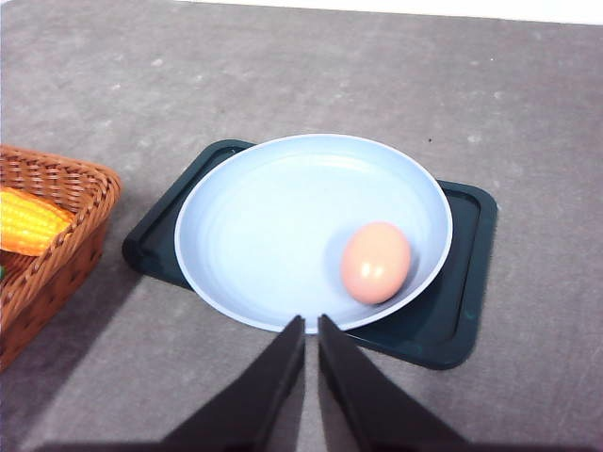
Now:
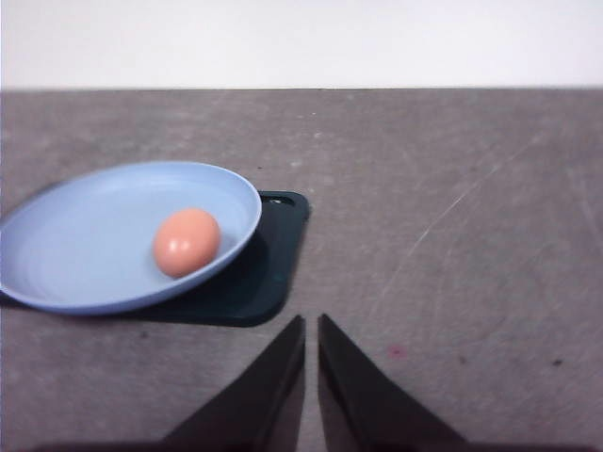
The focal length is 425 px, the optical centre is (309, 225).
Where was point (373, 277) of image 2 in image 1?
[581, 329]
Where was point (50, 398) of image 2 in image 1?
hidden
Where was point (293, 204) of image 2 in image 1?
[478, 206]
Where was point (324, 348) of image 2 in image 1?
on the gripper
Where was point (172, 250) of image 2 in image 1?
[365, 274]
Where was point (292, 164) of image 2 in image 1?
[470, 139]
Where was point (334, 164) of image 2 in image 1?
[523, 145]
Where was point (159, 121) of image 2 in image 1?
[311, 58]
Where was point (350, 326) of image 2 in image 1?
[554, 395]
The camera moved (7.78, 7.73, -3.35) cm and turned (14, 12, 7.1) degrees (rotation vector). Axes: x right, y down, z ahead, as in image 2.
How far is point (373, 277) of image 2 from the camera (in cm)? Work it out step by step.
In image 1: (581, 329)
Lens distortion: small
Corrected for the turn = (581, 329) rotated by (-14, -12, -7.1) degrees = (501, 400)
Shift in x = 501 − 373 = 128 px
Pixels from centre = 501 − 309 = 192 px
Depth = (focal length × move right − pixels from centre × move ahead) ÷ shift = (425 × 7.78 − 192 × (-3.35)) ÷ 128 = (3306.5 − (-643.2)) ÷ 128 = 3949.7 ÷ 128 = 30.9 cm
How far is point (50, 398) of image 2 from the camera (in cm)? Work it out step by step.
In image 1: hidden, so can't triangulate
Estimated depth ≈ 23.9 cm
